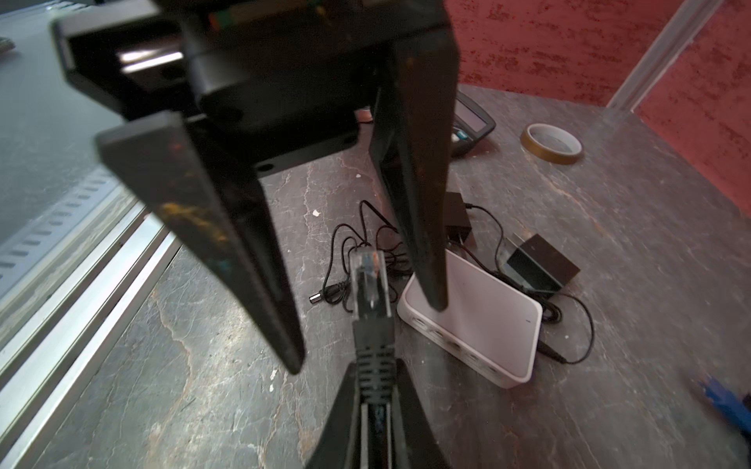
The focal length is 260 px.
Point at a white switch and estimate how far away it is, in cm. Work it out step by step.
Location: (475, 320)
Opposite edges: (453, 356), (499, 279)
Apparent size = √((499 - 453)² + (356 - 279)²) = 90 px
True size ≈ 7.4 cm
Distance = focal length · true size / apparent size = 260 · 7.4 / 90 = 21.4 cm
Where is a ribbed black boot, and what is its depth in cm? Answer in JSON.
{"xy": [372, 345], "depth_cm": 8.2}
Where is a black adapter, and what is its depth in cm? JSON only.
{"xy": [540, 264], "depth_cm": 24.9}
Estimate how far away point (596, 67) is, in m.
0.58
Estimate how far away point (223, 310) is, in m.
0.21
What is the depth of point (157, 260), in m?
0.23
